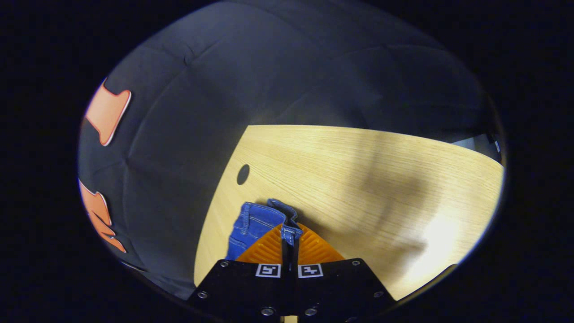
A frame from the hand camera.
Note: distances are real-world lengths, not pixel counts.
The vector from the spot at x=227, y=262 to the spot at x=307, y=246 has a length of 66 millimetres.
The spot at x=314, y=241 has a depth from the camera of 101 millimetres.
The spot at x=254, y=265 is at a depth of 62 millimetres.
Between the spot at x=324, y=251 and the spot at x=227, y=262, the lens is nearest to the spot at x=227, y=262.
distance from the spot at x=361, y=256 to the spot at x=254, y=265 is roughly 115 millimetres
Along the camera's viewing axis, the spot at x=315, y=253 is 83 millimetres out.
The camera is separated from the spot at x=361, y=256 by 100 millimetres.
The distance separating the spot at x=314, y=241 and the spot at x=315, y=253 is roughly 18 millimetres.
